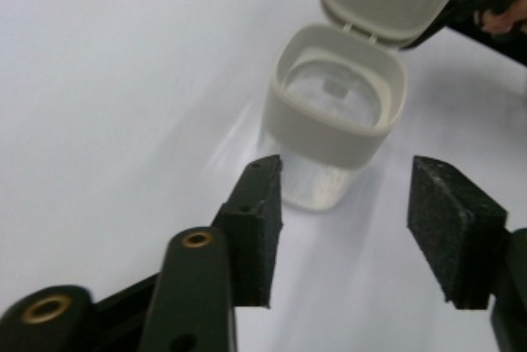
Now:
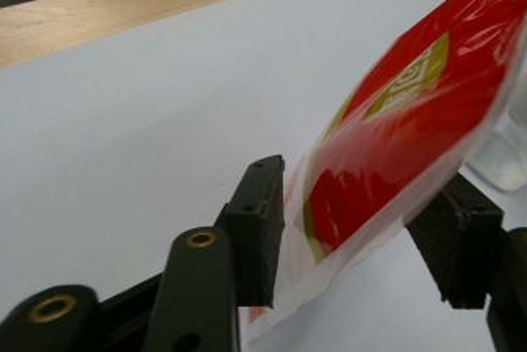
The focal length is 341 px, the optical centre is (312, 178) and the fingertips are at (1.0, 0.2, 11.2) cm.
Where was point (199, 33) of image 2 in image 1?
out of view
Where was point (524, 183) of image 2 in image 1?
[336, 200]
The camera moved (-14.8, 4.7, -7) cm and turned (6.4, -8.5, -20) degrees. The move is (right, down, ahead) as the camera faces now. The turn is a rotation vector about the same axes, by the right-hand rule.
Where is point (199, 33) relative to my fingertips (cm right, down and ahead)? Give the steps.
Match in image 1: out of view, so can't triangulate
Depth by eye ~ 30.6 cm
Right of the camera ~ -10.3 cm
Down from the camera ~ -13.1 cm
Offset = (right, down, depth) - fingertips = (-10.3, -13.1, 30.6) - (1.0, 0.2, 11.2) = (-11.3, -13.3, 19.4) cm
Would closing now pinch that exact spot? no
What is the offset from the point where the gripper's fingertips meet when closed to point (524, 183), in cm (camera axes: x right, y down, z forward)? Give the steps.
Match in image 1: (336, 200)
Lens distortion: small
With the camera's turn undone = (336, 200) rotated by (-6.4, 8.5, 20) degrees = (371, 255)
Parallax in x = 371 - 524 = -153 px
Pixels from centre = 371 - 312 = 59 px
Depth = (focal length * move right - pixels from centre * move ahead) / parallax = (341 * (-14.8) - 59 * (-7)) / (-153) = (-5046.8 - (-413)) / (-153) = -4633.8 / (-153) = 30.3 cm
Right of the camera ~ 19.0 cm
Down from the camera ~ 0.5 cm
Offset = (right, down, depth) - fingertips = (19.0, 0.5, 30.3) - (1.0, 0.2, 11.2) = (18.0, 0.3, 19.1) cm
Would closing now pinch that exact spot? no
